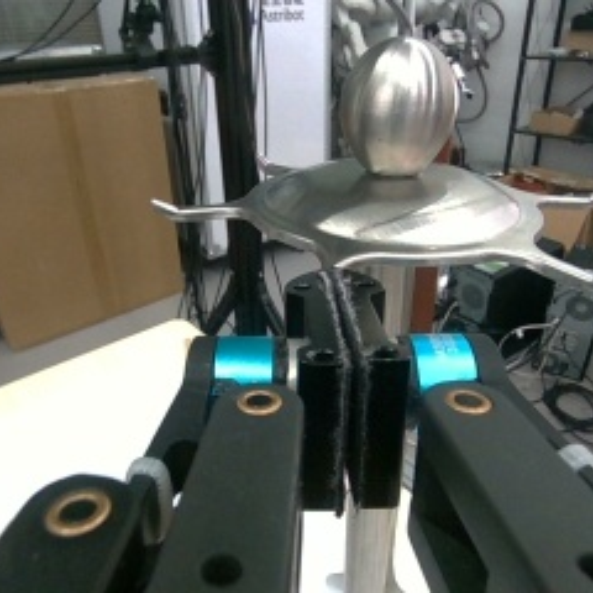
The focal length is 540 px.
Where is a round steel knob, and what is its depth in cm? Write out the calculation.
Location: (399, 105)
Endpoints: (399, 38), (399, 176)
Apparent size = 176 − 38 = 138 px
True size ≈ 3.5 cm
Distance from the camera = focal length × true size ÷ apparent size = 540 × 3.5 ÷ 138 = 13.7 cm
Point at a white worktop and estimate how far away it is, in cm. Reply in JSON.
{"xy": [35, 428], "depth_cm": 65.7}
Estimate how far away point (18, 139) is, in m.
1.77
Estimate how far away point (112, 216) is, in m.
2.06
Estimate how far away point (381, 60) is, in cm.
13.9
